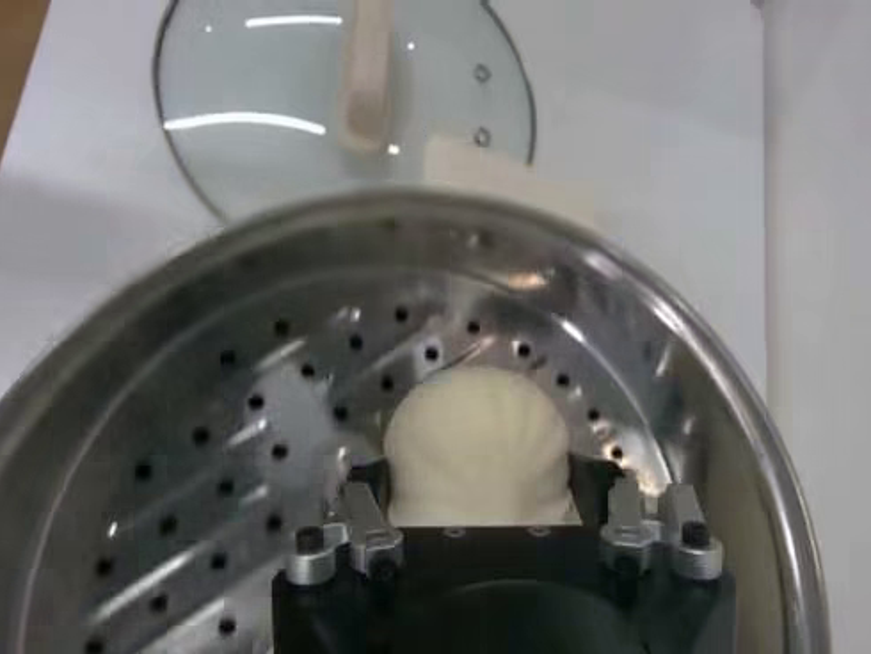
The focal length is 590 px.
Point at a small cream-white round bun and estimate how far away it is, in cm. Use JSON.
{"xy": [477, 441], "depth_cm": 22.6}
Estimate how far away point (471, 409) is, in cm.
23.0
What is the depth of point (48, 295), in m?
0.37
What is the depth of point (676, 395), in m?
0.27
